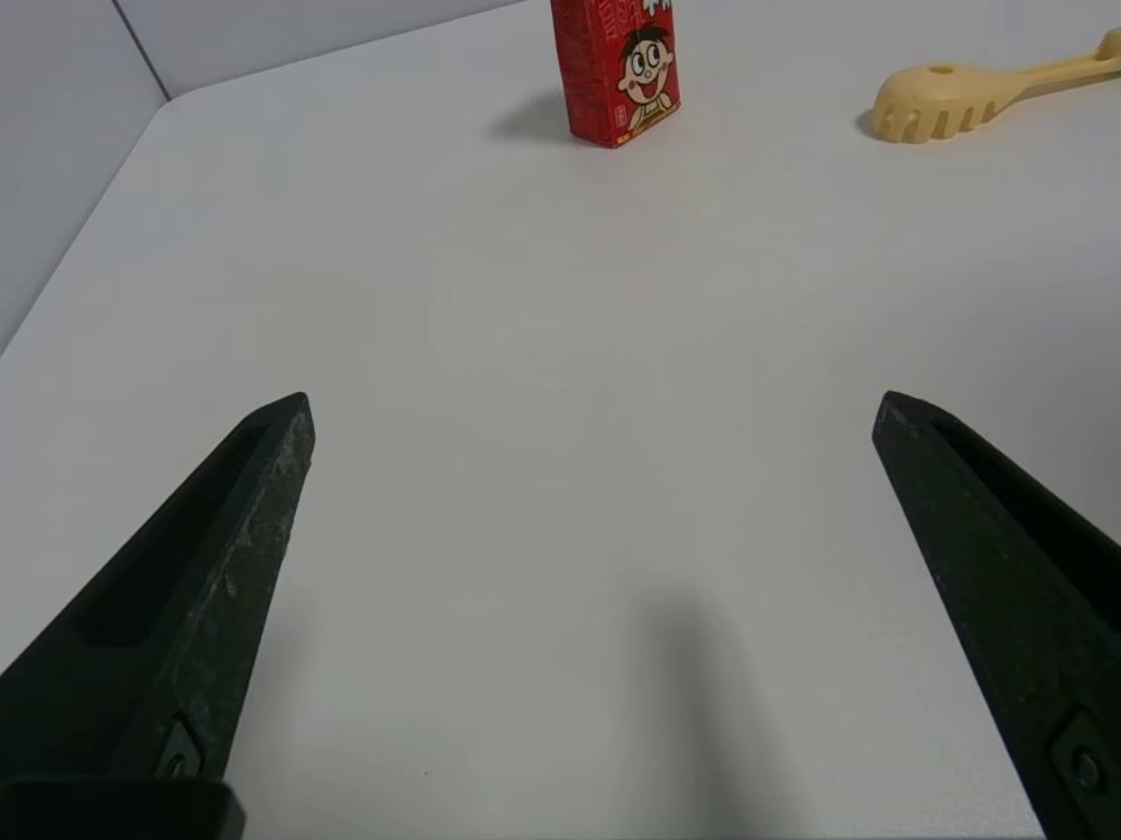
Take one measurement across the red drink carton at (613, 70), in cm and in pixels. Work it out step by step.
Real span ~ 5.1 cm
Endpoints: (562, 75), (673, 66)
Span in the image = sqrt((673 - 562)**2 + (75 - 66)**2) = 111 px
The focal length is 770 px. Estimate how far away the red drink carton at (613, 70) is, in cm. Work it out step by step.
Distance from the camera = focal length * real span / span in the image = 770 * 5.1 / 111 = 35.4 cm
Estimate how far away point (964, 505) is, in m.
0.10
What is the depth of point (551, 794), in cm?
17.1
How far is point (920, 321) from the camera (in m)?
0.24
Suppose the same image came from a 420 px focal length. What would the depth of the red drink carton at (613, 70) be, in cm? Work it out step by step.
Distance from the camera = focal length * real span / span in the image = 420 * 5.1 / 111 = 19.3 cm
